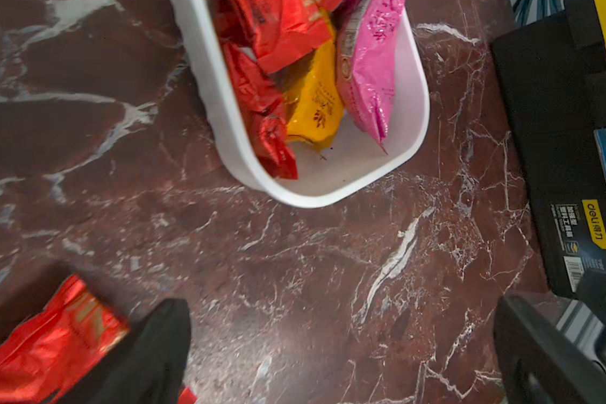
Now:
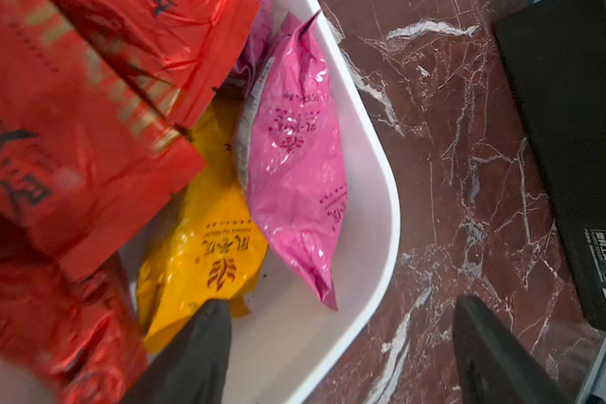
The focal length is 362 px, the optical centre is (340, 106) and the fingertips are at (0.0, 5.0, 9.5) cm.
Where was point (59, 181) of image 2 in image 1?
[270, 17]
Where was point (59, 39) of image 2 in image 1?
out of view
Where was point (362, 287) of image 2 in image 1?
[398, 146]
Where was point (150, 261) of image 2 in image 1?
[289, 91]
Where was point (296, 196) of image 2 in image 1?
[378, 68]
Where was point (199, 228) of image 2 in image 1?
[316, 80]
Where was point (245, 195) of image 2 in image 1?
[345, 67]
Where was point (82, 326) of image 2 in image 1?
[269, 94]
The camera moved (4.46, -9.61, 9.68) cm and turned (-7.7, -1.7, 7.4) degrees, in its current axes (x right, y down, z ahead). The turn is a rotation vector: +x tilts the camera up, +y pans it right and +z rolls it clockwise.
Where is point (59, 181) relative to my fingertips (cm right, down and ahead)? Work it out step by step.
Same point in image 1: (270, 17)
Lens distortion: small
Corrected for the turn = (270, 17) rotated by (7.7, 1.7, -7.4) degrees = (264, -26)
Parallax in y = -26 - 181 = -207 px
Pixels from centre = -26 - 106 = -132 px
Depth = (focal length · move down - pixels from centre · move ahead) / parallax = (362 · (-9.61) - (-132) · 9.68) / (-207) = (-3478.82 - (-1277.76)) / (-207) = -2201.06 / (-207) = 10.6 cm
Right of the camera = (x - centre x) · depth / focal length = (59 - 340) · 10.6 / 362 = -8.2 cm
Down from the camera = (y - centre y) · depth / focal length = (181 - 106) · 10.6 / 362 = 2.2 cm
From the fingertips = (right, down, depth) - fingertips = (-8.2, 2.2, 10.6) - (0.0, 5.0, 9.5) = (-8.2, -2.8, 1.1) cm
Between the fingers? no
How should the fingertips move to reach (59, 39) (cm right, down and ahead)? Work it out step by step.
Same point in image 1: out of view, so can't triangulate
Depth by eye ≈ 11.1 cm
Right of the camera = (x - centre x) · depth / focal length = (59 - 340) · 11.1 / 362 = -8.6 cm
Down from the camera = (y - centre y) · depth / focal length = (39 - 106) · 11.1 / 362 = -2.1 cm
From the fingertips = (right, down, depth) - fingertips = (-8.6, -2.1, 11.1) - (0.0, 5.0, 9.5) = (-8.6, -7.1, 1.6) cm
Between the fingers? no
